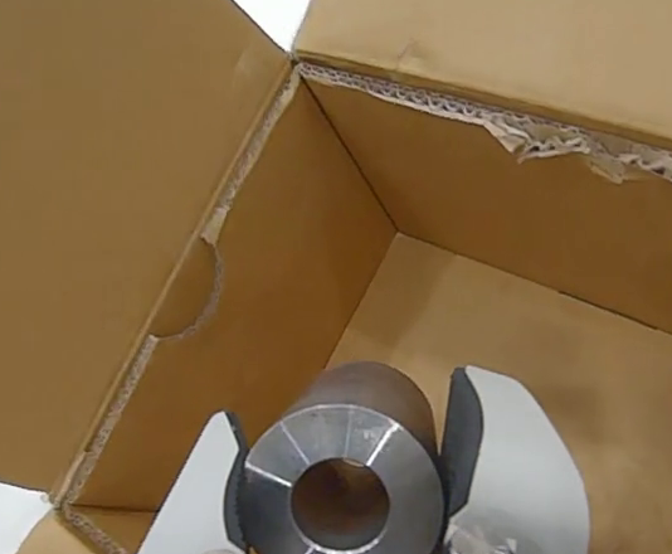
- I want to know how far the hollow grey metal cylinder at (342, 508) is from the camera. Reply in plain English.
- The z-distance from the camera to the hollow grey metal cylinder at (342, 508) is 0.107m.
- I want to know how far the spot at pixel (627, 438) is from the camera. Reply in plain English.
- The z-distance from the camera to the spot at pixel (627, 438) is 0.315m.
- I want to know how far the spot at pixel (83, 6) is from the camera. Reply in plain English.
- The z-distance from the camera to the spot at pixel (83, 6) is 0.232m.
- I want to know how far the spot at pixel (100, 33) is from the camera. Reply in plain English.
- The z-distance from the camera to the spot at pixel (100, 33) is 0.238m.
- I want to know how far the spot at pixel (585, 180) is from the camera. Reply in plain English.
- The z-distance from the camera to the spot at pixel (585, 180) is 0.243m.
- I want to know how far the spot at pixel (618, 455) is from the camera. Reply in plain English.
- The z-distance from the camera to the spot at pixel (618, 455) is 0.313m.
- Is distance camera to the spot at pixel (397, 239) smaller than 0.97m?
- Yes
- What distance separates the hollow grey metal cylinder at (342, 508) from the spot at pixel (379, 506)? Reply in plain English.
- The estimated distance from the spot at pixel (379, 506) to the hollow grey metal cylinder at (342, 508) is 0.007m.
